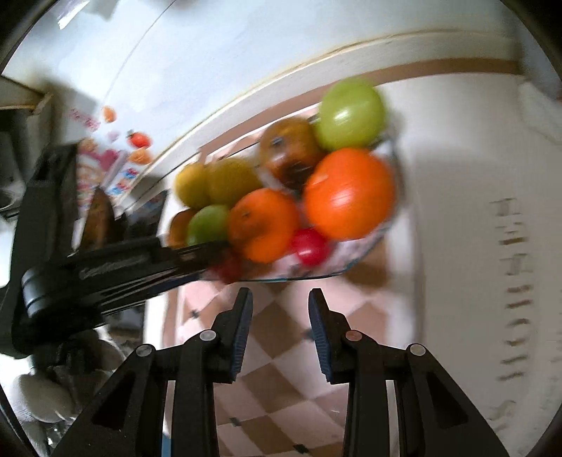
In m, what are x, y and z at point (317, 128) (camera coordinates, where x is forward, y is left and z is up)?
(0.147, -0.028, 0.084)

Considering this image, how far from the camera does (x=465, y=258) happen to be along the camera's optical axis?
0.112 m

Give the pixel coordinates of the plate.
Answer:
[355,258]

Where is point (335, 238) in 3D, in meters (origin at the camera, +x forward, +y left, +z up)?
(0.141, -0.037, 0.000)

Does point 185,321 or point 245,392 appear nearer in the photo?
point 245,392

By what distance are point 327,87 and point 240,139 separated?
0.504 feet

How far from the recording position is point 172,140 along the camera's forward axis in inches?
14.47

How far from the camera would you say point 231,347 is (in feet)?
0.235

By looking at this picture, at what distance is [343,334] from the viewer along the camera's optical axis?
76 mm

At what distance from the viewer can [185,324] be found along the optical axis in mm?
256

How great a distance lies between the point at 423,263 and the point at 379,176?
0.072 metres

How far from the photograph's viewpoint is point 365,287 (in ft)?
0.496

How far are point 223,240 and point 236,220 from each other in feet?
0.062

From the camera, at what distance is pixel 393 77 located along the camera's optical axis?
0.184 metres

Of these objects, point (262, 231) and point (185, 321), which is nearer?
point (262, 231)

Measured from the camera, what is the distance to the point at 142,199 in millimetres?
546

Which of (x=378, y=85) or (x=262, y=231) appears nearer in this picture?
(x=262, y=231)

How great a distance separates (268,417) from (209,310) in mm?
138
